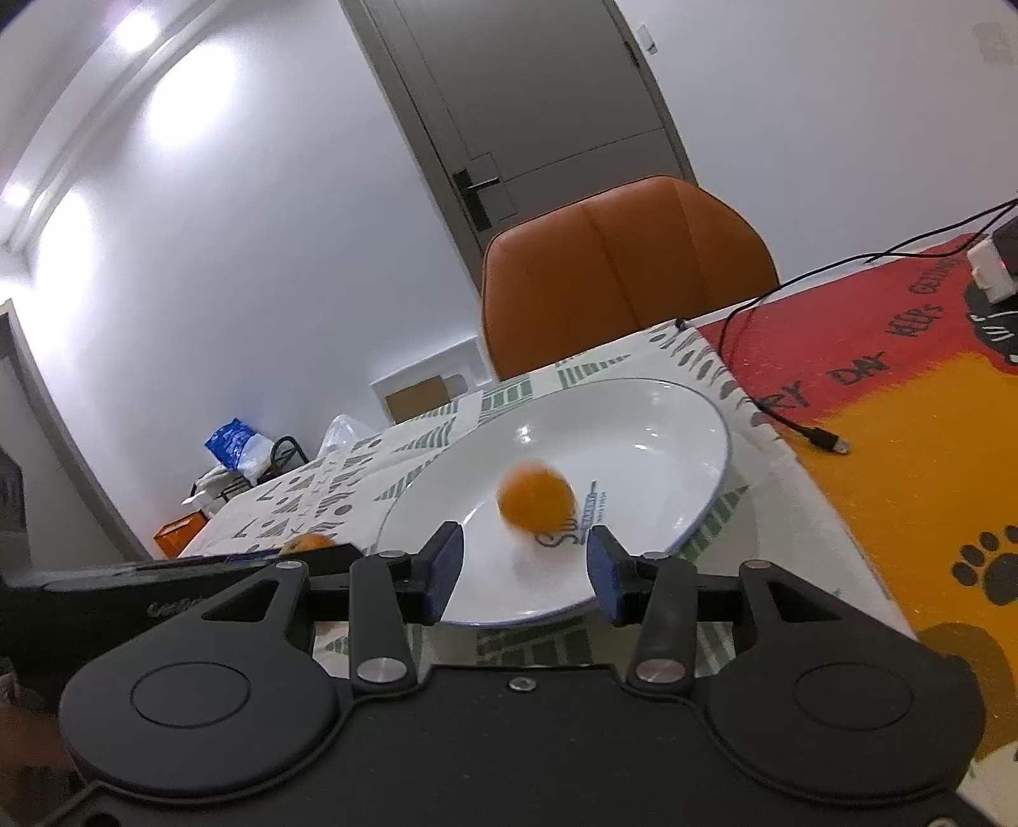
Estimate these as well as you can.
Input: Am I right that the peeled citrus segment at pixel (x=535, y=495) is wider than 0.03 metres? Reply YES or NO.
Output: YES
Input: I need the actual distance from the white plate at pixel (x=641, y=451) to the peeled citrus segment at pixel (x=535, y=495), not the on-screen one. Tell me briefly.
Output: About 0.076 metres.
